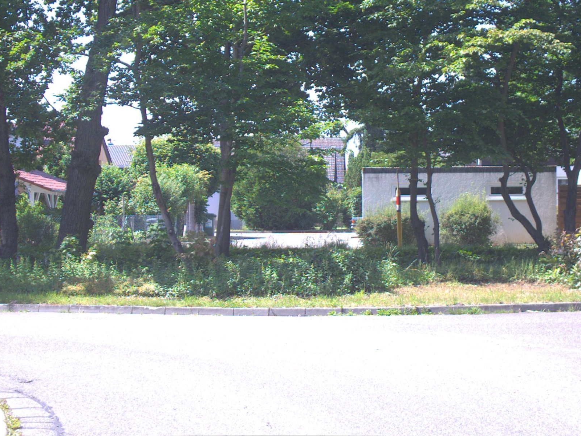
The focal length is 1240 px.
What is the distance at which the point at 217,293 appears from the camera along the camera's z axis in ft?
61.7

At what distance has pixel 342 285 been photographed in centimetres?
1870

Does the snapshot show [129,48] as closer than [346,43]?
Yes

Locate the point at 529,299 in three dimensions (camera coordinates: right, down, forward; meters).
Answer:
(3.43, 1.16, 17.93)

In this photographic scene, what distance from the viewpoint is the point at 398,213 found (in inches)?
1447

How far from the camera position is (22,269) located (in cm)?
2264

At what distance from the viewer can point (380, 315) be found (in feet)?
57.0

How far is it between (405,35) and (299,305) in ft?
25.2

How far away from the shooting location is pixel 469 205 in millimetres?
35957

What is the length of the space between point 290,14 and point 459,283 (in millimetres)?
5465

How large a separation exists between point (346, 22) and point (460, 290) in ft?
30.5

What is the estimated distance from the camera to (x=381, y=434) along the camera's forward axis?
26.4 ft

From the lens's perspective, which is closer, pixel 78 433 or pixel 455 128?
pixel 78 433

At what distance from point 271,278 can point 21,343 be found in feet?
19.7

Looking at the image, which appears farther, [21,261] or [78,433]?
[21,261]

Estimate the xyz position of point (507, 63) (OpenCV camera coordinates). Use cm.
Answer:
(440, -310, 2526)

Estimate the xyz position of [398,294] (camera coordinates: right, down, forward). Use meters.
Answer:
(1.62, 1.14, 18.65)

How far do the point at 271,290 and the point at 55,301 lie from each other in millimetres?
3247

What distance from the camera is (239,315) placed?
57.6 feet

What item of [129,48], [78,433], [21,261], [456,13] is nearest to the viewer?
[78,433]

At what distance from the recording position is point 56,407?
9089 mm

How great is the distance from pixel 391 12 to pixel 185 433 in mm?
17930

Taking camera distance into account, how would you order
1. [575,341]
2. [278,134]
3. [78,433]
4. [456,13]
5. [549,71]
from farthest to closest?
1. [549,71]
2. [456,13]
3. [278,134]
4. [575,341]
5. [78,433]
